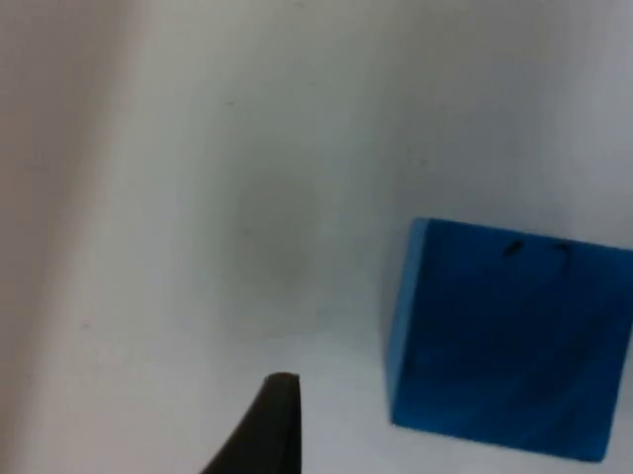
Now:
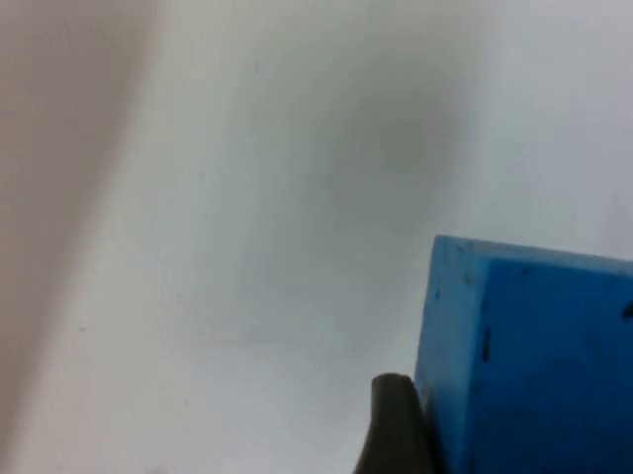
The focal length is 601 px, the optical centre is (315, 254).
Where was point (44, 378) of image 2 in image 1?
[55, 391]
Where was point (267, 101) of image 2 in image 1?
out of view
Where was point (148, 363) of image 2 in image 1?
[185, 365]
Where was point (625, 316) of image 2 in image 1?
on the gripper
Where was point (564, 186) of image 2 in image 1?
out of view
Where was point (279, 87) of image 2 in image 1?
out of view
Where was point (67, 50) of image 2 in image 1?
out of view
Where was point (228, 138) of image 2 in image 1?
[262, 46]
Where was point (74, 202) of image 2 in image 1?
[64, 157]
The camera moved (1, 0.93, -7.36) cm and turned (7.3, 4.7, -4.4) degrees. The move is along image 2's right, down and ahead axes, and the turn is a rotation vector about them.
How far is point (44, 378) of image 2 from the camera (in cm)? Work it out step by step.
Match in image 1: (55, 391)
Lens distortion: small
Corrected for the turn = (55, 391) rotated by (-7.3, -4.7, 4.4) degrees = (-31, 458)
Parallax in y = 458 - 378 = 80 px
Pixels from centre = 458 - 254 = 204 px
Depth = (focal length * move down - pixels from centre * move ahead) / parallax = (601 * 0.93 - 204 * (-7.36)) / 80 = (558.93 - (-1501.44)) / 80 = 2060.37 / 80 = 25.8 cm
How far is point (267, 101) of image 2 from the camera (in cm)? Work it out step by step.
Match in image 1: out of view, so can't triangulate
Depth: about 26.7 cm
